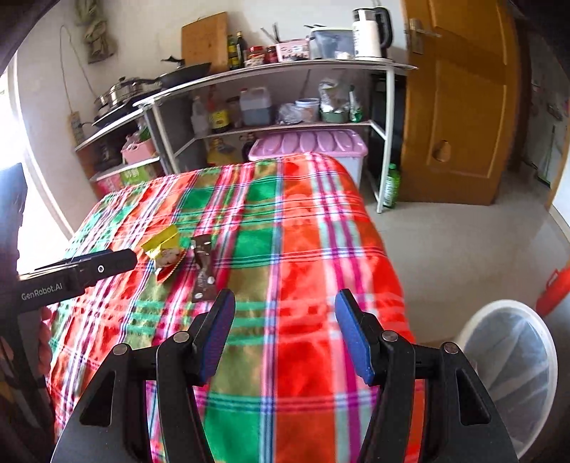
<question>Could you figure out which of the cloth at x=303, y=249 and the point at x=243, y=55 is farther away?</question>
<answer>point at x=243, y=55</answer>
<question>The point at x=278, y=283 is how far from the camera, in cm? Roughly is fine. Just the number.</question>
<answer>20</answer>
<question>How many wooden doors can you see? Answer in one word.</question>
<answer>One</answer>
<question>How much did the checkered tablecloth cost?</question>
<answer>I can't tell from the photo what the tablecloth cost.</answer>
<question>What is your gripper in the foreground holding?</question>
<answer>The gripper in the foreground isn't holding anything.</answer>
